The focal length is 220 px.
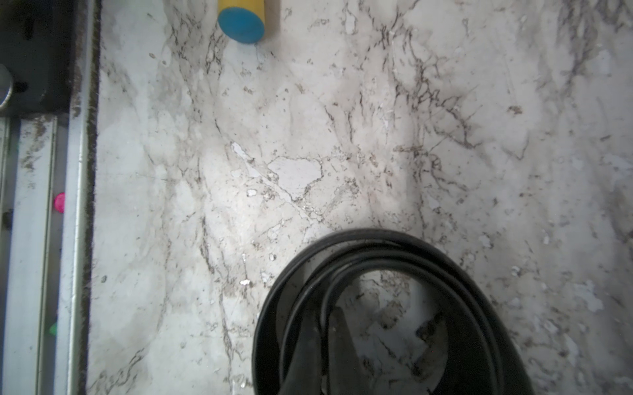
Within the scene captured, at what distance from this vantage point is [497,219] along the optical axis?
0.12 metres

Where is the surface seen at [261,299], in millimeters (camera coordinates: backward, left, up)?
(-121, 31, -53)

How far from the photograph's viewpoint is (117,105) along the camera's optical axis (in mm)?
137

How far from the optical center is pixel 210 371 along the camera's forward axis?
118 mm

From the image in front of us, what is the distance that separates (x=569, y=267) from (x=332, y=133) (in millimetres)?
145

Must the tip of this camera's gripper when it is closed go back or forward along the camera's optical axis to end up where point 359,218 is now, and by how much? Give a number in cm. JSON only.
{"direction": "forward", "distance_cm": 3.0}

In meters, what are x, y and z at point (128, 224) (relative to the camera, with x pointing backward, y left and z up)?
(-0.129, 0.111, -0.016)

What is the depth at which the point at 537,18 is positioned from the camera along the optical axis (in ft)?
0.44

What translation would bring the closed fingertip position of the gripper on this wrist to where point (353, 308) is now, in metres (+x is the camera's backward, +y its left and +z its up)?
(-0.024, -0.018, -0.006)

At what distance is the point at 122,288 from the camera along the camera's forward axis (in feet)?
0.41

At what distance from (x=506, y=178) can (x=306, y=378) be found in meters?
0.14

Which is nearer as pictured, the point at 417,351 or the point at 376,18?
the point at 417,351

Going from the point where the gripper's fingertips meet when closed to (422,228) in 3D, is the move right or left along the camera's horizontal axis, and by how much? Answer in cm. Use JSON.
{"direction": "right", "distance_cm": 5.7}

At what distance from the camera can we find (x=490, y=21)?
13.6 centimetres

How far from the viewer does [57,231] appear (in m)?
0.13

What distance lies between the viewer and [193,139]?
13.3 cm

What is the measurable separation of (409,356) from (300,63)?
167mm

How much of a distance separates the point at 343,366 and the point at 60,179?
0.596ft

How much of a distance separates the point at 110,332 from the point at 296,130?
148 mm

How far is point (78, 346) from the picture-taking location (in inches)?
4.73

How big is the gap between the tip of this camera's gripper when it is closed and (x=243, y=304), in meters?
0.05

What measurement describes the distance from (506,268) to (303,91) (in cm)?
14.7

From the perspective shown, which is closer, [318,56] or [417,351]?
[417,351]

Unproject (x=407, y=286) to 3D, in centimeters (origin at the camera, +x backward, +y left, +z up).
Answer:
(-12.0, -4.9, -4.6)
